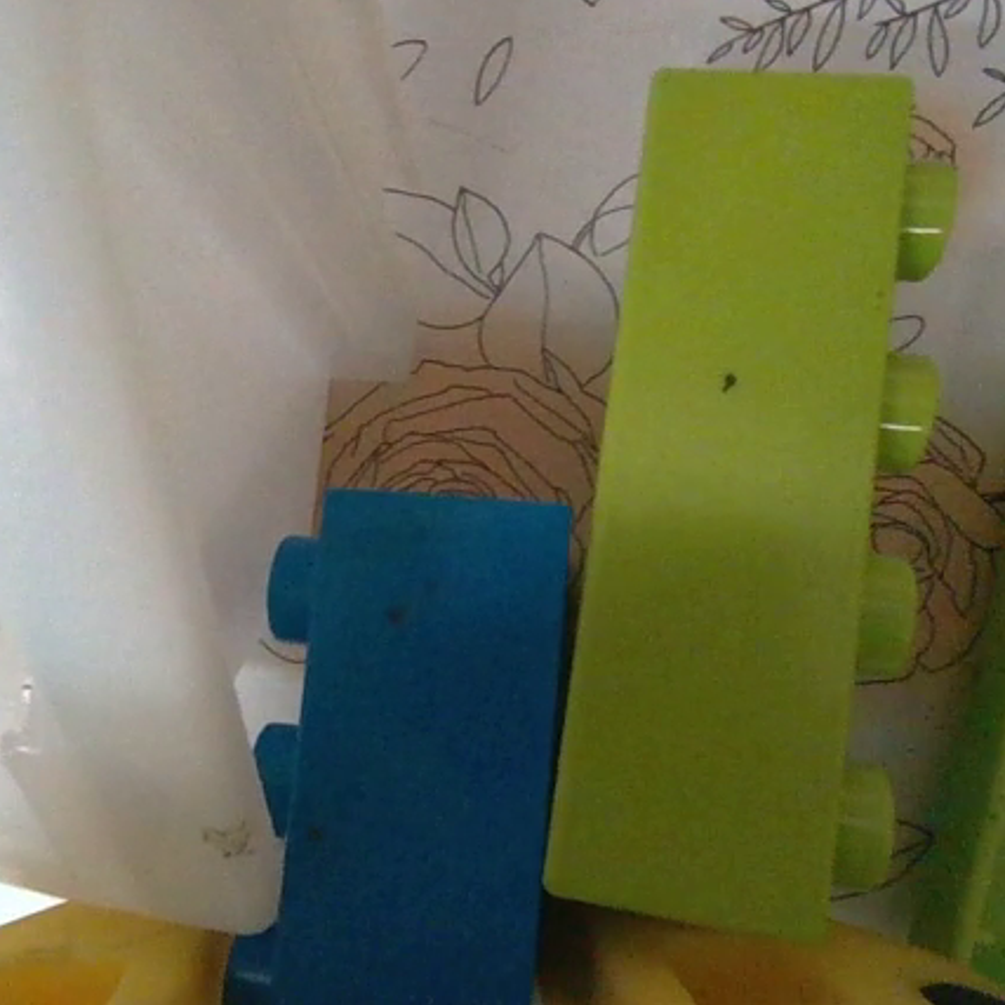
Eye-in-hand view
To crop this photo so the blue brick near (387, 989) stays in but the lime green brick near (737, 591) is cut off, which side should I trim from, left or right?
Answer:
Right.
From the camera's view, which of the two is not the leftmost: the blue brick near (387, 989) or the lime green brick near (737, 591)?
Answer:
The lime green brick.
